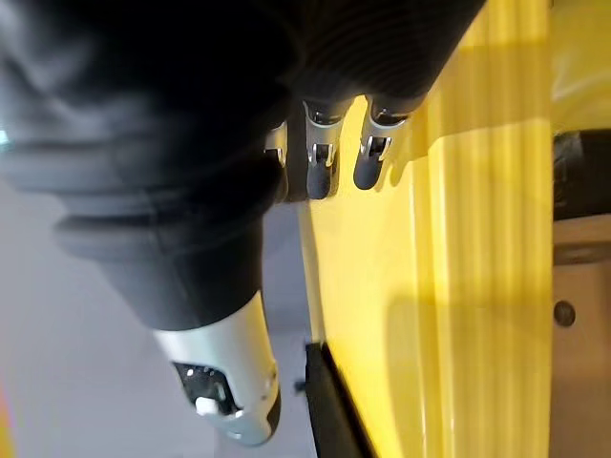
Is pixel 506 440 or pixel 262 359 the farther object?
pixel 506 440

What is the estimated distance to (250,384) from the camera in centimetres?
8.9

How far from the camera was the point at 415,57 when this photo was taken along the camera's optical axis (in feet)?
0.24

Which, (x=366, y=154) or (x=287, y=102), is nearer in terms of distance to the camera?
(x=287, y=102)

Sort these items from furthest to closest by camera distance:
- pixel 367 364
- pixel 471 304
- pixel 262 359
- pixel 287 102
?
pixel 367 364, pixel 471 304, pixel 262 359, pixel 287 102

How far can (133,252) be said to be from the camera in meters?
0.06

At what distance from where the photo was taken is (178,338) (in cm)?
7.8

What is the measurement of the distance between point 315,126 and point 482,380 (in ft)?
0.46

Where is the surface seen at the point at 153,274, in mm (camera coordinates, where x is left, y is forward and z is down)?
(33, 65, 8)

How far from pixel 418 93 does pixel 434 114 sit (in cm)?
3.6

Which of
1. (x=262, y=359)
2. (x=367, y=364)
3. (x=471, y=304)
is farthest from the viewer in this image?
(x=367, y=364)

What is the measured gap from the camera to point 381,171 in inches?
5.60

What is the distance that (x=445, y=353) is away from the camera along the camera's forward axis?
0.422 ft

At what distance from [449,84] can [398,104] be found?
36mm

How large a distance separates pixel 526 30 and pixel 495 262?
0.09 metres

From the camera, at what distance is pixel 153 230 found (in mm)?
59

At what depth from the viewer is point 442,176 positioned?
4.68 inches

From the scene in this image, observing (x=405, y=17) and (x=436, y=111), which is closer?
(x=405, y=17)

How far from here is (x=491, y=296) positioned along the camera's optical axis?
0.404 feet

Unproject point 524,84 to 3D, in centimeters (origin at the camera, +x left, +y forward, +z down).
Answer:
(-8.4, 10.6, -5.8)

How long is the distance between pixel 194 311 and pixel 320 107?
0.09 meters

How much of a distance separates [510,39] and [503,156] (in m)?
0.04

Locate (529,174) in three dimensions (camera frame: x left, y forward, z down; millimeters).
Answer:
(-96, 119, -27)
